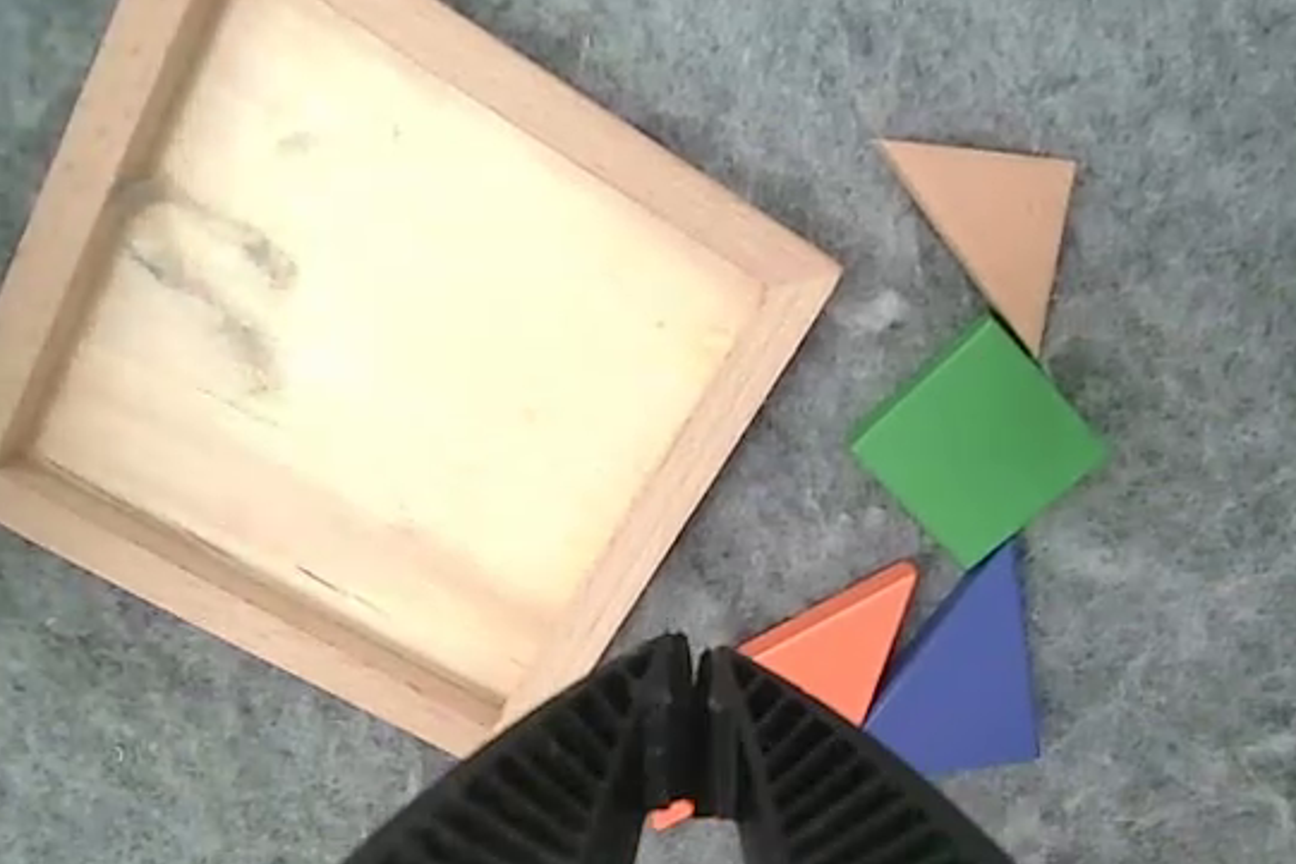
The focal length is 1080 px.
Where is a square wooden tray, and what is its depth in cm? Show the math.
Location: (396, 386)
Edge pixels: (55, 159), (669, 545)
Apparent size = √((669 − 55)² + (545 − 159)²) = 725 px
Physical size ≈ 12.7 cm
Depth = focal length × physical size ÷ apparent size = 1080 × 12.7 ÷ 725 = 18.9 cm
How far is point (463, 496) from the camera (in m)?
0.215
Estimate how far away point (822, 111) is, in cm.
19.8
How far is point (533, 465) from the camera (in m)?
0.213
